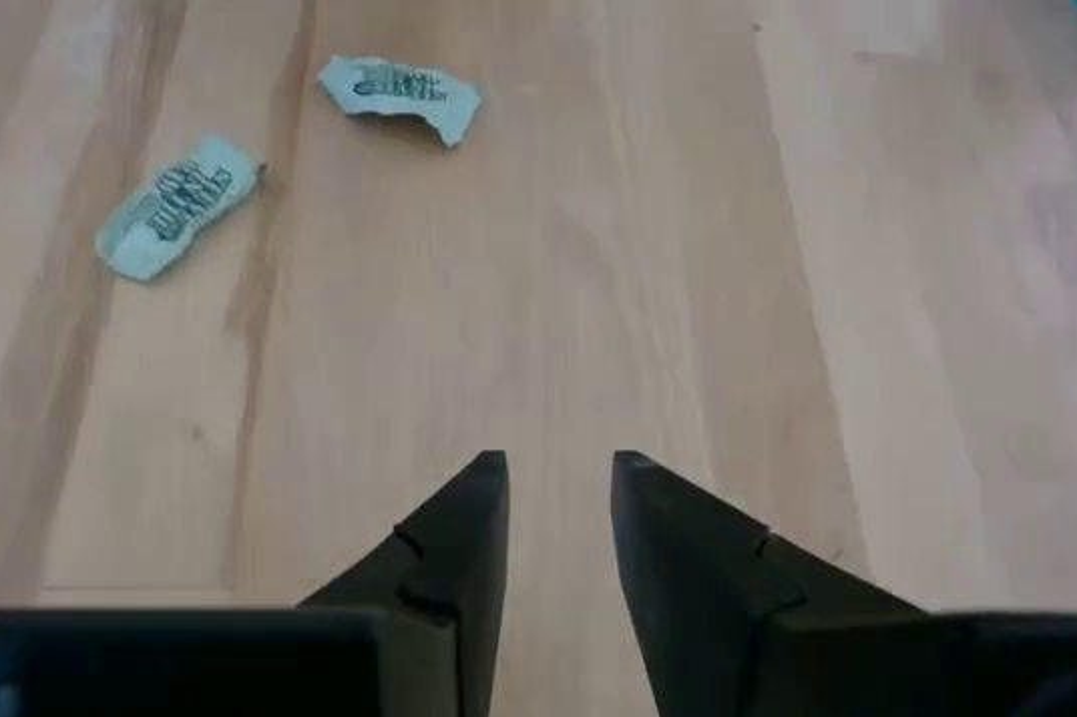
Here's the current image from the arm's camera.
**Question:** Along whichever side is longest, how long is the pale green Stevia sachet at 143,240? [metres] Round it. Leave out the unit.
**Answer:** 0.05

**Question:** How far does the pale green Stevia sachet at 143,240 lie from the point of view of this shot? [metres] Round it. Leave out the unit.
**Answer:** 0.20

